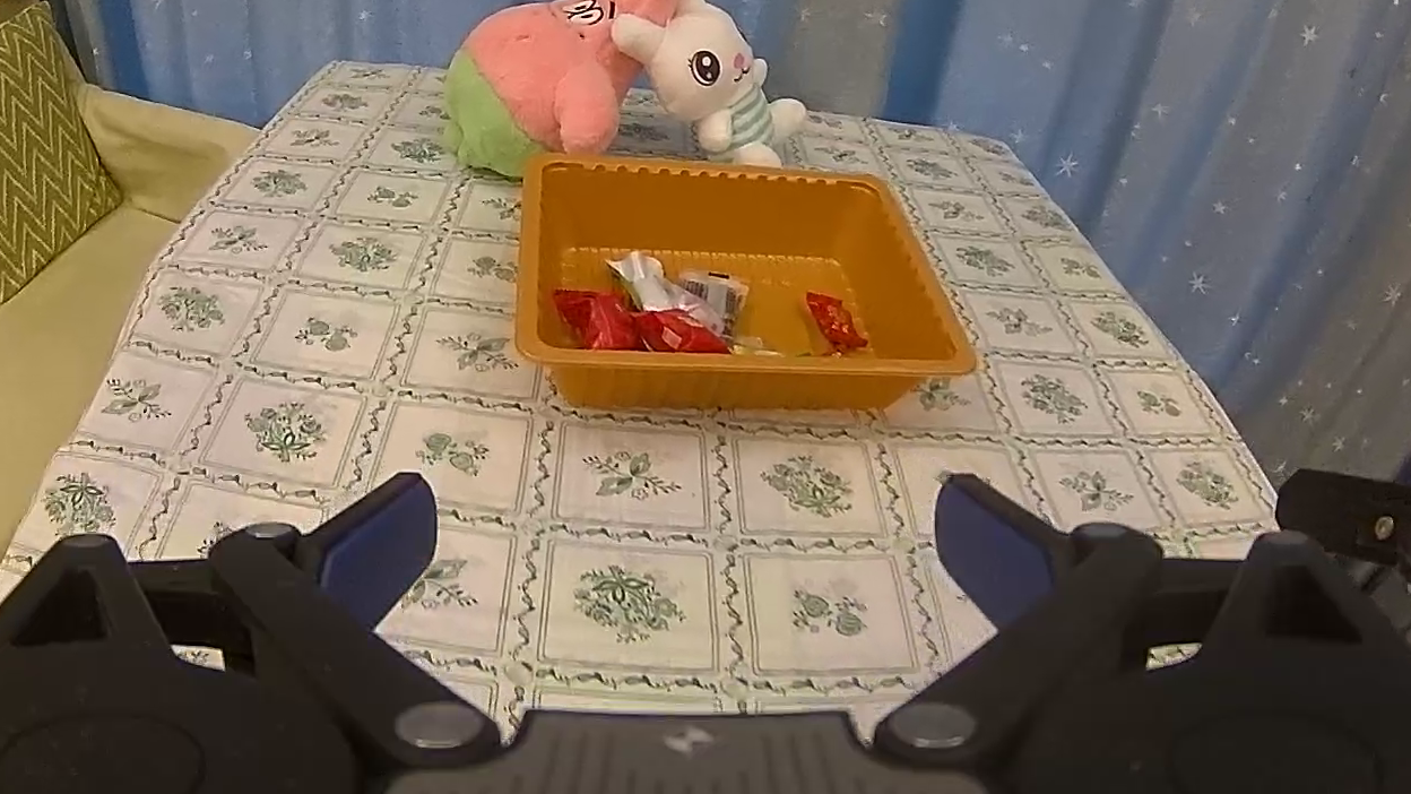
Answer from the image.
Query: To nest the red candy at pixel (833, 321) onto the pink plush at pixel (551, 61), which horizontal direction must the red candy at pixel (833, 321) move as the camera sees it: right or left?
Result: Left.
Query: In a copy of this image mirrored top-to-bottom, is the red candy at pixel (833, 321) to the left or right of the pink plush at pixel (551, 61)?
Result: Right.
